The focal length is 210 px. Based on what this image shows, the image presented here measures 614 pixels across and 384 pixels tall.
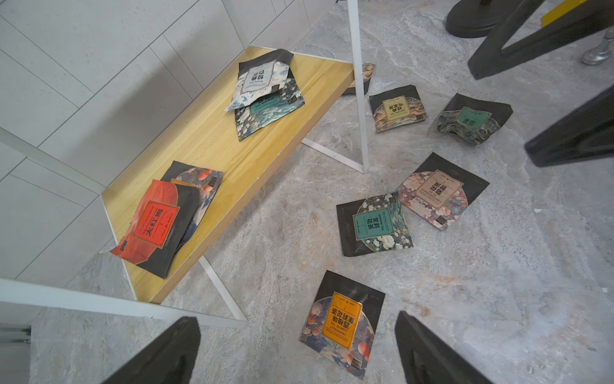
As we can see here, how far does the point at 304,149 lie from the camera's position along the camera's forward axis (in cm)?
40.5

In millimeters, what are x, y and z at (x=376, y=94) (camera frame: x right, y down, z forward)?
(147, -188, 405)

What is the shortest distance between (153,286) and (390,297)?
24.6 centimetres

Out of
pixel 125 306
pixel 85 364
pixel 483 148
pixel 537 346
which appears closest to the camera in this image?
pixel 125 306

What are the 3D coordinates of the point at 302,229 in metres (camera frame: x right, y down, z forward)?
(0.005, 0.042, 0.334)

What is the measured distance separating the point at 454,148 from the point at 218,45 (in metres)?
0.532

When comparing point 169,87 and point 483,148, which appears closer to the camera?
point 483,148

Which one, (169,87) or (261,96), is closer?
(261,96)

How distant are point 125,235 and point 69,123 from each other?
0.379 metres

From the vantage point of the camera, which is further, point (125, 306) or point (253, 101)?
point (253, 101)

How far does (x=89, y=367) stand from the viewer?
356 mm

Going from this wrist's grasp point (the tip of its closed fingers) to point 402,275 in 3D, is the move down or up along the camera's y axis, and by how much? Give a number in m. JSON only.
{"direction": "down", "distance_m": 0.034}

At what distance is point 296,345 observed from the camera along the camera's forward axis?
266mm

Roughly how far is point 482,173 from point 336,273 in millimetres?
228

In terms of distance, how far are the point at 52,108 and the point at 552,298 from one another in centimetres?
76.3

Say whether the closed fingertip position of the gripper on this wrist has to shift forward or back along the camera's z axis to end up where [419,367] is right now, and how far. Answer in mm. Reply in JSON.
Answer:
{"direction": "back", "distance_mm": 20}

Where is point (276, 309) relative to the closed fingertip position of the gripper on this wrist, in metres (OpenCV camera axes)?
(-0.031, 0.087, 0.198)

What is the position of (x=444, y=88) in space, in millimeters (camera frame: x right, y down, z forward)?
(246, -178, 362)

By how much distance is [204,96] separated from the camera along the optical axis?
0.287 metres

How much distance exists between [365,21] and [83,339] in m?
0.866

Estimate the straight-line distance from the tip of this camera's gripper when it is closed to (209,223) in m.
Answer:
0.123

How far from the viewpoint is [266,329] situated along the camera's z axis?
0.939 feet

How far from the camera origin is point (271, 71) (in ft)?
0.787

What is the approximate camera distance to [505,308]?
0.218m

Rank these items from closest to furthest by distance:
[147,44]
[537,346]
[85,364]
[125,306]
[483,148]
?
[125,306], [537,346], [483,148], [85,364], [147,44]

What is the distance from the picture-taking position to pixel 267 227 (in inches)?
14.07

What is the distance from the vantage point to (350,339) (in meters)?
0.249
